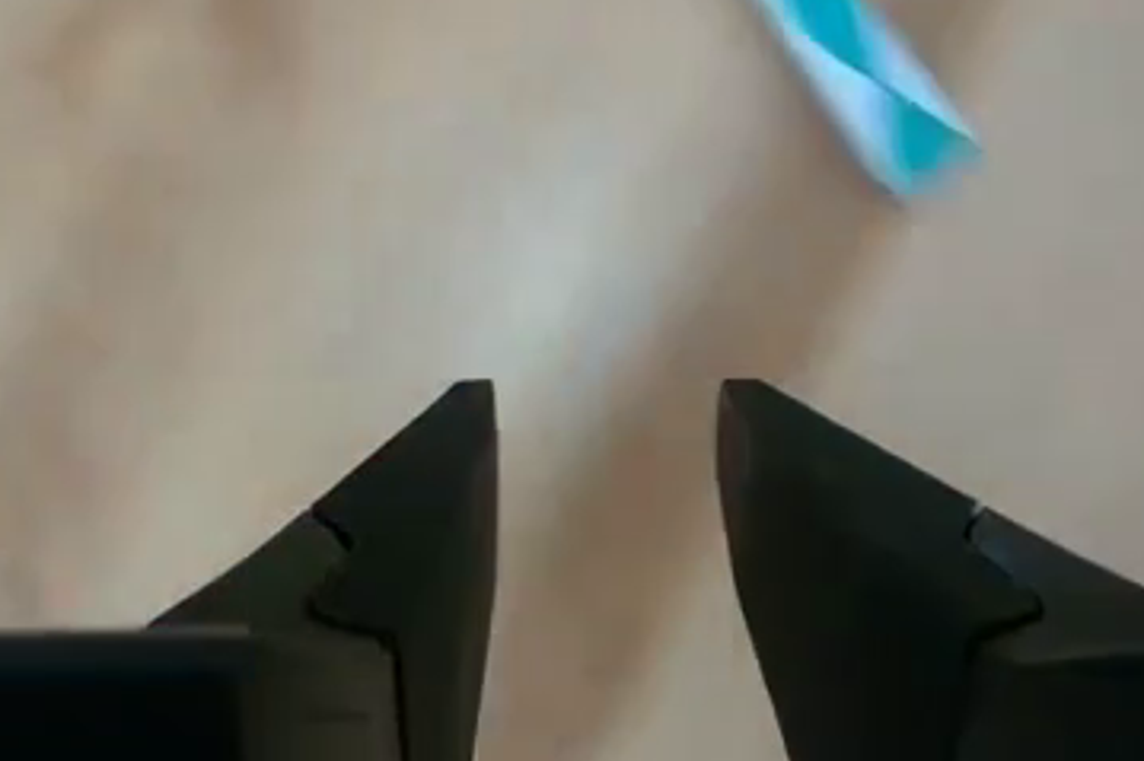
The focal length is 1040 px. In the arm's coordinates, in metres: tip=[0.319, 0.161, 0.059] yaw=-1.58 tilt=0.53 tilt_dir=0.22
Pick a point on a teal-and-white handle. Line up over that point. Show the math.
Teal-and-white handle: at (890, 109)
Going straight down, the gripper lands at: (626, 425)
Error right in the image ~ 0.043 m
Error up in the image ~ 0.048 m
Image right, in the arm's axes = (cos(yaw), sin(yaw)) = (cos(-1.58), sin(-1.58)) = (-0.009, -1.000)
Image up, in the arm's axes = (-sin(yaw), cos(yaw)) = (1.000, -0.009)
Move = error right * image right + error up * image up = 0.043 * (-0.009, -1.000) + 0.048 * (1.000, -0.009) = (0.048, -0.043) m
Goal = tip + move = (0.319, 0.161) + (0.048, -0.043) = (0.367, 0.118) m
Length of the move = sqrt(0.048**2 + (-0.043)**2) = 0.064 m
Lined up before the move (within 0.02 m)? 0.064 >= 0.02, so no
